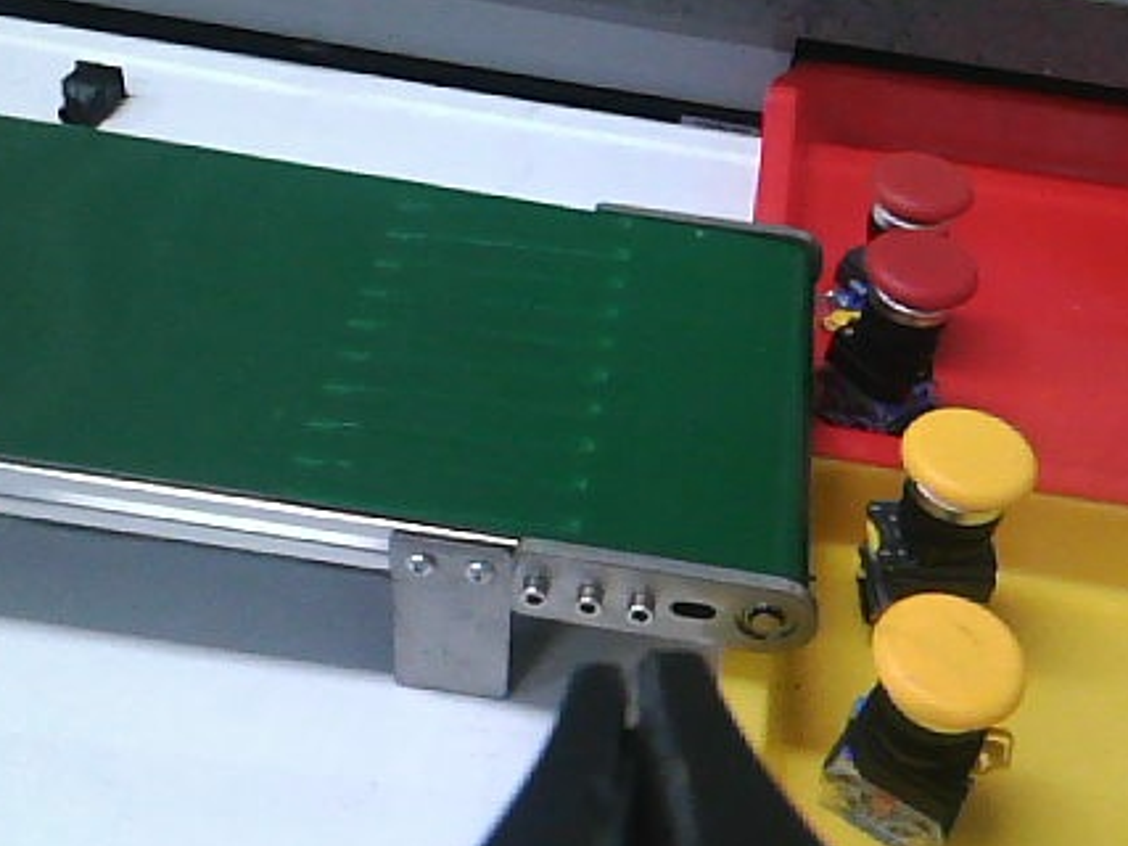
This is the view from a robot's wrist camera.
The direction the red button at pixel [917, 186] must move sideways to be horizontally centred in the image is left.
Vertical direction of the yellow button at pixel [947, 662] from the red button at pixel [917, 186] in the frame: down
